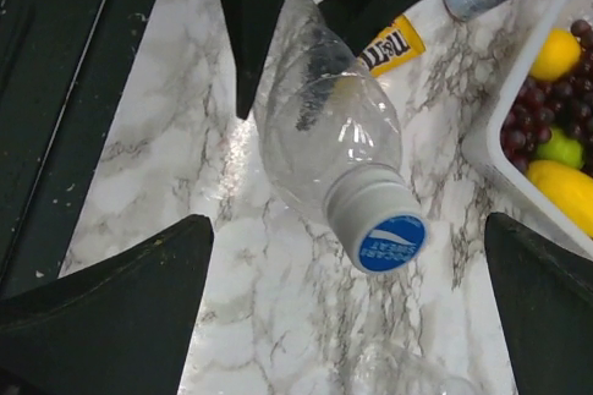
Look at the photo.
1. From the wrist camera's view, toward which side should the yellow candy packet be moved to get in line with the gripper?
left
2. does the bottle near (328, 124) sit more than 30 mm away from the gripper's straight-ahead line? Return a boolean.
false
3. Suppose the gripper extends 89 mm forward. Do the fingertips end up beyond the point level with the bottle? Return a boolean.
true
4. In the camera image, is the yellow candy packet up or down from the bottle?
up
5. Judging by depth from the camera, is the yellow candy packet closer or farther than the bottle?
farther
